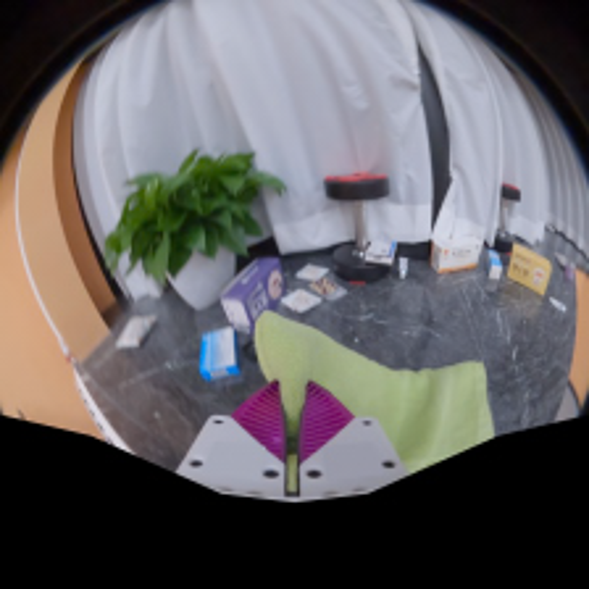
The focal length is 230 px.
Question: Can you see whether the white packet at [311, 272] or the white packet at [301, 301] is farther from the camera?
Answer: the white packet at [311, 272]

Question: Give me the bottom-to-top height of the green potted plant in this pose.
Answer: 365 millimetres

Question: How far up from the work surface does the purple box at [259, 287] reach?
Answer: 94 millimetres

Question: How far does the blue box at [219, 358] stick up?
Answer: 25 millimetres

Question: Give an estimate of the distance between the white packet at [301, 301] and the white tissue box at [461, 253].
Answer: 483 millimetres

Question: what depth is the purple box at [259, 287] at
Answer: 493 millimetres

